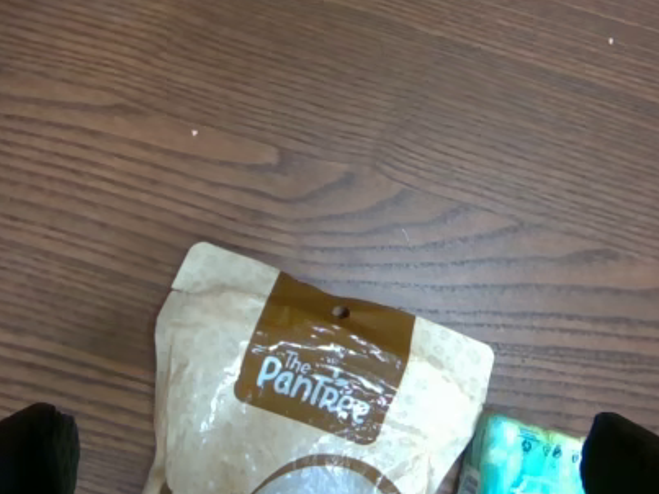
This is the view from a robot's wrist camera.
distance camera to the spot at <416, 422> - 23.8 cm.
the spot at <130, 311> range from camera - 25.1 cm.
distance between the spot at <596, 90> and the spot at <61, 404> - 32.1 cm.
